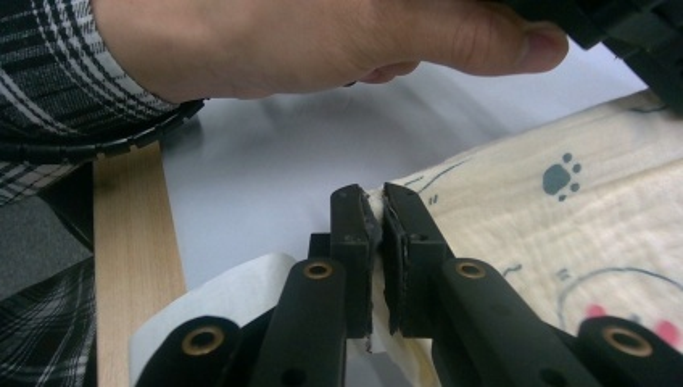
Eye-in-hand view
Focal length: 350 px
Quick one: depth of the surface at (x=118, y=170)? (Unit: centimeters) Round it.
About 20 cm.
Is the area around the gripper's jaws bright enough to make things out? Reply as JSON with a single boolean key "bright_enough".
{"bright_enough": true}
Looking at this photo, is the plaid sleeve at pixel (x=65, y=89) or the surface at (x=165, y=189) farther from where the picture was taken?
Probably the surface at (x=165, y=189).
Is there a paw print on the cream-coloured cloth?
Yes, there is a dark paw print on the cloth.
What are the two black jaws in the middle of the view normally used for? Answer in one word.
Gripping
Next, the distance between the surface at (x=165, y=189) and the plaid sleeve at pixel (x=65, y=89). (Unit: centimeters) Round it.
Somewhere around 7 cm.
